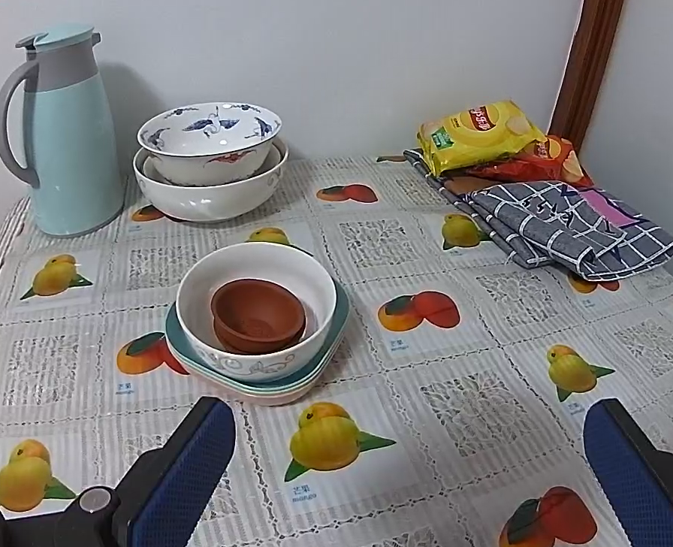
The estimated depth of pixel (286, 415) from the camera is 34.7 centimeters.
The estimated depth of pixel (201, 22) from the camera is 53.9 centimeters.
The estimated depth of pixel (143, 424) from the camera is 32.2 centimeters.
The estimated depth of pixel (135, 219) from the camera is 53.8 centimeters.
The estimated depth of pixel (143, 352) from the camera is 37.9 centimeters.
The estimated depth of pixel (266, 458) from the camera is 31.3 centimeters.
